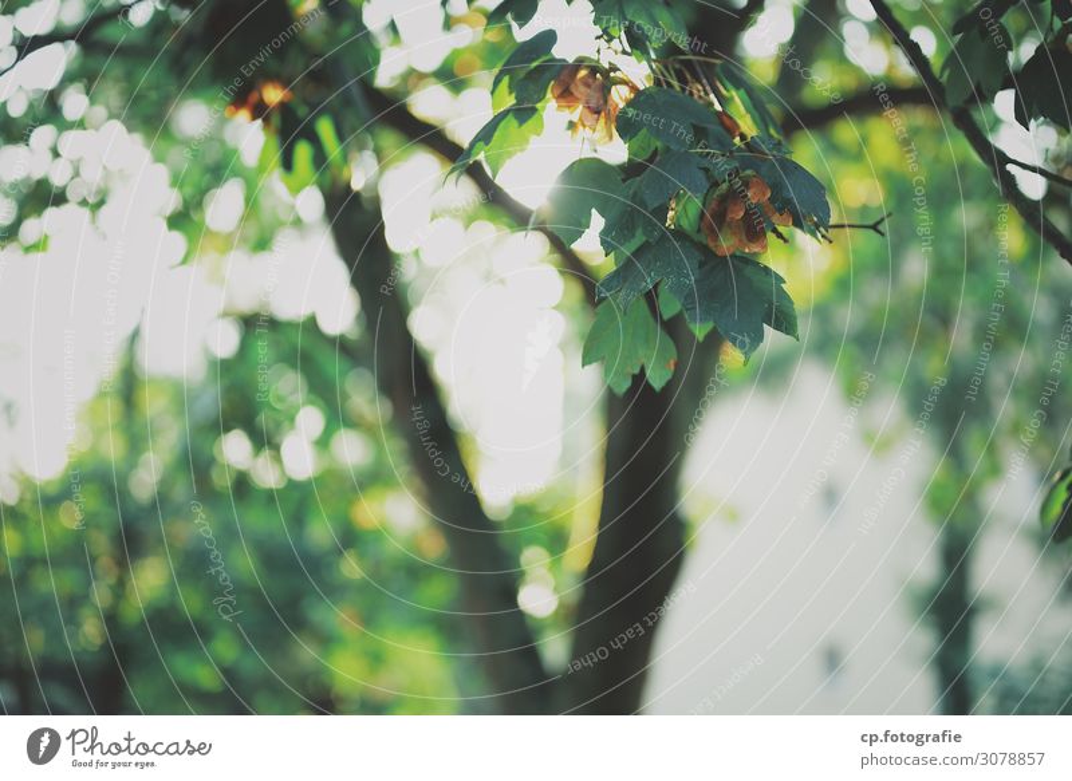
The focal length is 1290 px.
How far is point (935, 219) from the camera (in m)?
2.966
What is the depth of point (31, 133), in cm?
198.7
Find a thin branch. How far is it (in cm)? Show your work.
Position in the image: (475, 174)
Edge pixels: (365, 86), (592, 281)
Apparent size = √((592 - 365)² + (281 - 86)²) = 299 px
True size ≈ 48.3 cm
Distance = focal length · true size / apparent size = 1290 · 48.3 / 299 = 208.4 cm
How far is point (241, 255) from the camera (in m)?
2.523
